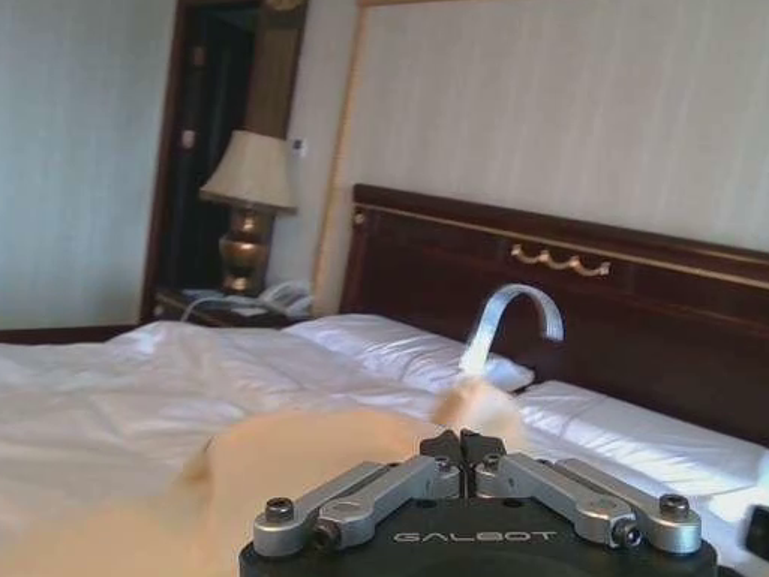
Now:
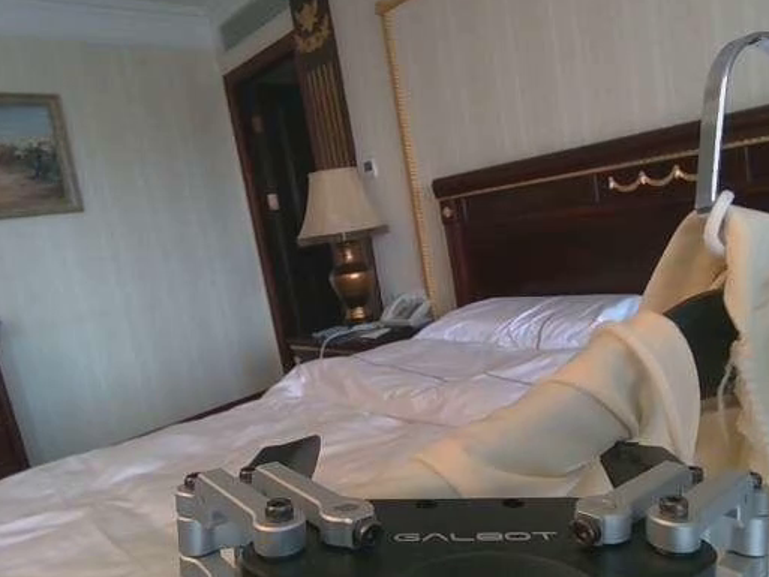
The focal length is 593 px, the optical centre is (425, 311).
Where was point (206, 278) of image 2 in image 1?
[87, 190]
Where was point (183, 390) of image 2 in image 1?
[20, 298]
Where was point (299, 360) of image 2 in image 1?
[160, 312]
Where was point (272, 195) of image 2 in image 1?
[189, 132]
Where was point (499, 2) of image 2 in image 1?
[474, 46]
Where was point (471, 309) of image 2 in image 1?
[350, 320]
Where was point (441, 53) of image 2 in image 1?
[404, 68]
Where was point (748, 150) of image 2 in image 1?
[635, 267]
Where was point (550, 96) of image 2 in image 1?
[489, 150]
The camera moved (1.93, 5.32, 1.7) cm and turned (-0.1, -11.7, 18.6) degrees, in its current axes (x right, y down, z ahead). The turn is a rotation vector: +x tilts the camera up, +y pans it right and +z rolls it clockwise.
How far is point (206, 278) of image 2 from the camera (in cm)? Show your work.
Same point in image 1: (87, 190)
Lens distortion: small
Without the rotation = (87, 190) rotated by (0.1, 11.7, -18.6) degrees = (212, 285)
Shift in y = 285 - 278 = 7 px, too small to triangulate
Depth by eye ≈ 368.1 cm
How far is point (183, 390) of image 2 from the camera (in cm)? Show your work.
Same point in image 1: (20, 298)
Lens distortion: small
Without the rotation = (20, 298) rotated by (0.1, 11.7, -18.6) degrees = (191, 397)
Shift in x = 191 - 183 = 8 px, too small to triangulate
Depth by eye ≈ 358.0 cm
